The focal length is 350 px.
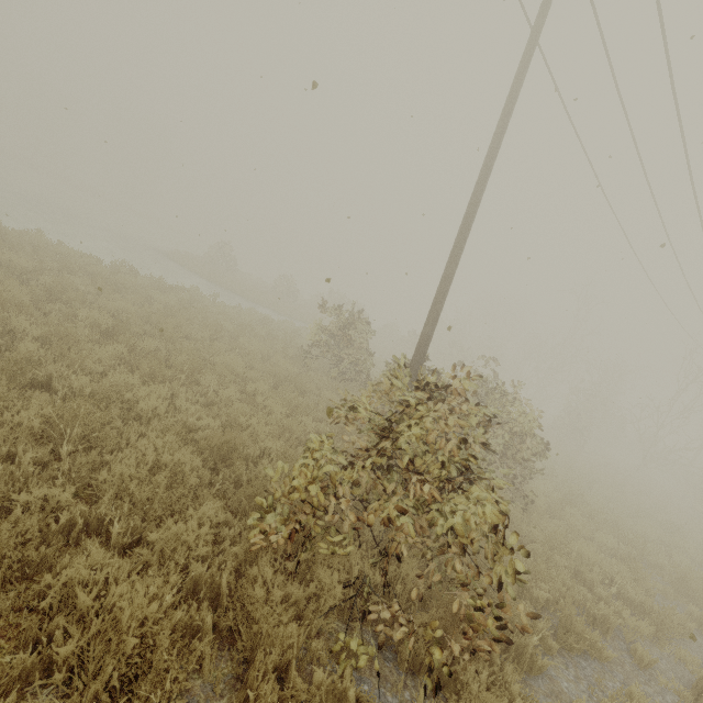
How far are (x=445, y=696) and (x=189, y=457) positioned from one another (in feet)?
12.4

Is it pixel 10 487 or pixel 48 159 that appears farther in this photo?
pixel 48 159

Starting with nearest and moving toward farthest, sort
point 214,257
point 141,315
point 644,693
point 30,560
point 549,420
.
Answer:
point 30,560
point 644,693
point 141,315
point 214,257
point 549,420

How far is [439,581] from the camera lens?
4.70 m

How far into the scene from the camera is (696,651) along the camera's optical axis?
21.0 ft

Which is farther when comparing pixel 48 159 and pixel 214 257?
pixel 48 159

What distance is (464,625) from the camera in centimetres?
355

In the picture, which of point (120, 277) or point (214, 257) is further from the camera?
point (214, 257)

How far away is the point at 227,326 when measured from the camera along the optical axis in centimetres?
1233

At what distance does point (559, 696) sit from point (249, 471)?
4638 millimetres

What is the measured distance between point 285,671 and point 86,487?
2.97m

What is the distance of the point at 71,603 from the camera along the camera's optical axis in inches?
116

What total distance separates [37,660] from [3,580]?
35.0 inches

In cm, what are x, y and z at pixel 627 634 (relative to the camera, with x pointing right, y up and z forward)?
(448, -459, 570)

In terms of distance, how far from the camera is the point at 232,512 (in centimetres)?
473

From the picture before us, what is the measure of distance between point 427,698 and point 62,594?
11.0 feet

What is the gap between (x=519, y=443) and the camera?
921 centimetres

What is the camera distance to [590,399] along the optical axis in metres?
27.4

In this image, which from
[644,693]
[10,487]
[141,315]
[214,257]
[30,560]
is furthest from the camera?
[214,257]

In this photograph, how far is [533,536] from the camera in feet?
25.2

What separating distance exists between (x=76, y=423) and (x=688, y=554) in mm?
16667
